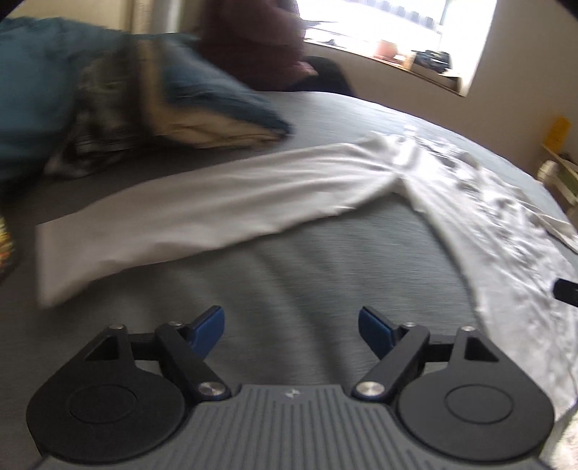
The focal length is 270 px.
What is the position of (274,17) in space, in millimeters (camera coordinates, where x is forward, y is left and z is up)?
(530, 45, 624)

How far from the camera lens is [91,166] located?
27.4 centimetres

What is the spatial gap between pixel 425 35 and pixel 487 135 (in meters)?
1.103

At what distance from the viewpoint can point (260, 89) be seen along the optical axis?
0.720 meters

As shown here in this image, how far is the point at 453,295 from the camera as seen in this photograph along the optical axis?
0.251m

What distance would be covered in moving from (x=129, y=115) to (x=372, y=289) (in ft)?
1.127

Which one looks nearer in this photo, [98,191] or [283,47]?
[98,191]

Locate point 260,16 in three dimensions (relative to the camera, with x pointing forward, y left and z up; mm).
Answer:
(519, 81, 617)

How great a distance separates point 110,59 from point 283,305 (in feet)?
1.402

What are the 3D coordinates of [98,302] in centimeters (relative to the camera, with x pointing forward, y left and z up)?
(17.2, 15.5, -4.5)

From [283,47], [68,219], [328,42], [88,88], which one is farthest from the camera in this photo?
[328,42]

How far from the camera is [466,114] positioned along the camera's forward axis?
1.274m

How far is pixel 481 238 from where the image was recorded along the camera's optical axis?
325mm

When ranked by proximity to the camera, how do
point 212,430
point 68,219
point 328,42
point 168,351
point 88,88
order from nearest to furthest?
point 212,430, point 168,351, point 68,219, point 88,88, point 328,42

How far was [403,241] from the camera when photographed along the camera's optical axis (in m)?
0.293

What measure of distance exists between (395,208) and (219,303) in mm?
255

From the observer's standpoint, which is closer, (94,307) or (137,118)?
(94,307)

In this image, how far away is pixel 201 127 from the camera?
292mm

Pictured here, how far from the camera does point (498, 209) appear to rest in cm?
41.7

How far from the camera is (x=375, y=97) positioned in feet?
4.603

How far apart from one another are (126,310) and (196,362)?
0.144m

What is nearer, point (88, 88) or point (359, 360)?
point (359, 360)

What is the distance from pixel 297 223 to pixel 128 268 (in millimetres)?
173
